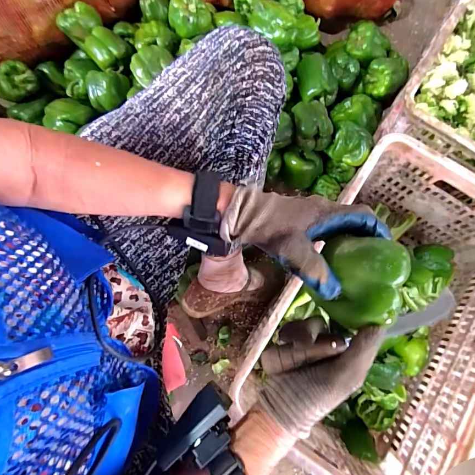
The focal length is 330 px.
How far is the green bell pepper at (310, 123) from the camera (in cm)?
71.5
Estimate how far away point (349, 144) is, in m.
0.688
